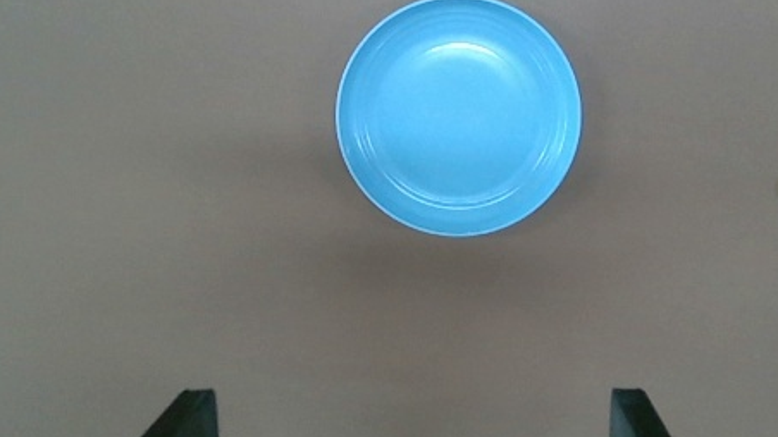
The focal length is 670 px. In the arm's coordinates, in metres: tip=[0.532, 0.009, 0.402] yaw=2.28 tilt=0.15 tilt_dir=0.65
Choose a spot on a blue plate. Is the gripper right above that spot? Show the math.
Blue plate: at (458, 93)
Where the gripper would land: (448, 115)
Error right in the image ≈ 0.009 m
Error up in the image ≈ 0.018 m
Image right, in the arm's axes = (cos(yaw), sin(yaw)) = (cos(2.28), sin(2.28)) = (-0.651, 0.759)
Image up, in the arm's axes = (-sin(yaw), cos(yaw)) = (-0.759, -0.651)
Move = error right · image right + error up · image up = 0.009 · (-0.651, 0.759) + 0.018 · (-0.759, -0.651) = (-0.020, -0.005) m
New position = tip + move = (0.532, 0.009) + (-0.020, -0.005) = (0.512, 0.004) m
Length of the move = √((-0.020)² + (-0.005)²) = 0.021 m
Lined up (within 0.02 m)? 0.021 ≥ 0.02, so no
